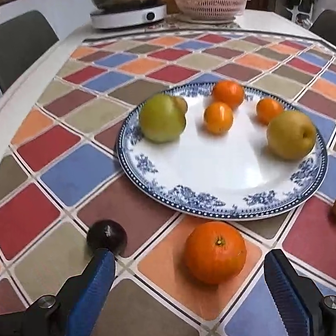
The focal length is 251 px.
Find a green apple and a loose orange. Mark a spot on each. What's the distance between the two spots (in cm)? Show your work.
Green apple: at (162, 117), depth ≈ 22.6 cm
Loose orange: at (215, 252), depth ≈ 14.5 cm
Gap across the image ≈ 11.1 cm
Depth gap = 22.6 - 14.5 = 8.1 cm
Distance = √(gap across the image² + depth gap²) = √(11.1² + 8.1²) = 13.7 cm
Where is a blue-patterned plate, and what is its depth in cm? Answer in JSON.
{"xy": [221, 210], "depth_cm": 18.7}
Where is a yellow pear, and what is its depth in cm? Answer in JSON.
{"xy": [291, 135], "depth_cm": 20.9}
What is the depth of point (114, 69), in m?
0.401
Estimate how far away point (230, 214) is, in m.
0.184
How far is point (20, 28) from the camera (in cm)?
57.9
